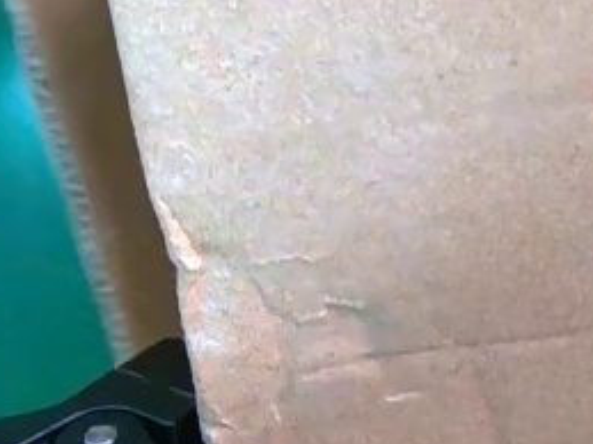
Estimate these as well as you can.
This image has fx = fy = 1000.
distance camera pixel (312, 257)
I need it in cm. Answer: Close to 11.3 centimeters.
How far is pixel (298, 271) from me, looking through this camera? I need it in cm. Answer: It's roughly 11.3 centimeters from the lens.
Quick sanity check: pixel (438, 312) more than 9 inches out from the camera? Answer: No.
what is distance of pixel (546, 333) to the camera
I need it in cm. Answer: Roughly 11.2 centimeters from the viewpoint.
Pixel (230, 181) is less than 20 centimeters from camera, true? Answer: Yes.
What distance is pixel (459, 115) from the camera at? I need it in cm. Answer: That's 10.7 centimeters.
